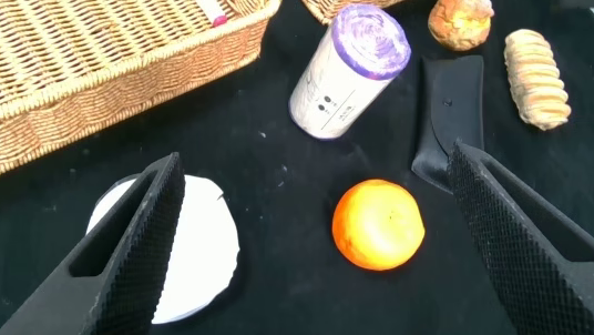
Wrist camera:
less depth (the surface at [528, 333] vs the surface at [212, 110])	The surface at [528, 333].
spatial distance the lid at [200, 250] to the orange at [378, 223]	14 cm.
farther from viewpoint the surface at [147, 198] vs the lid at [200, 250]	The lid at [200, 250].
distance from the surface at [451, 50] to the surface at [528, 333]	46 cm.
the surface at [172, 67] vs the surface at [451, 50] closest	The surface at [172, 67].
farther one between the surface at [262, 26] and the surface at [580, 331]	The surface at [262, 26].
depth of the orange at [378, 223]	28 cm.
